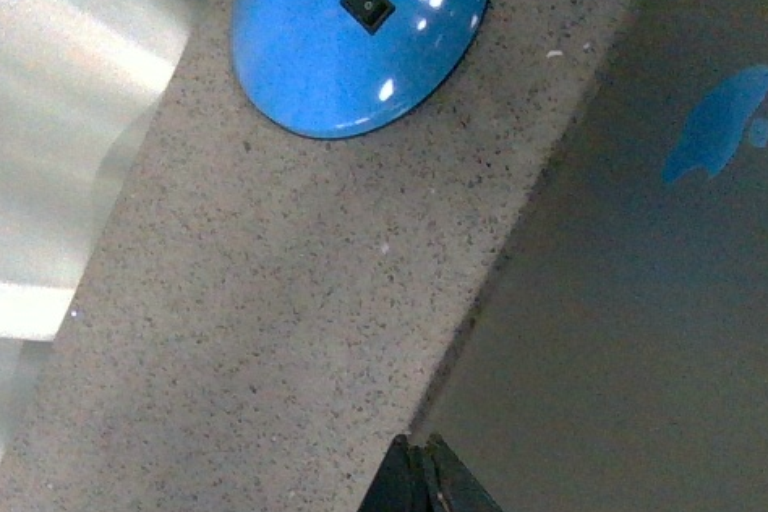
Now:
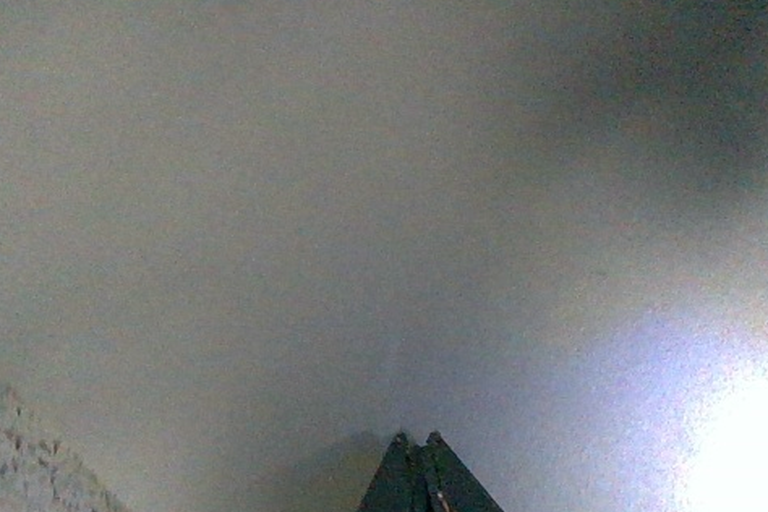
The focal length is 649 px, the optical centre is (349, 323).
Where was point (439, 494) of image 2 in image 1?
on the gripper
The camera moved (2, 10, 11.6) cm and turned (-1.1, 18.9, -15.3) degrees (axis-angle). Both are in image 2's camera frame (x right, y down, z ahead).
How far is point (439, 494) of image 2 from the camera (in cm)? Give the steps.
Match in image 1: it moves with the camera, so can't triangulate
Estimated depth: about 8.3 cm
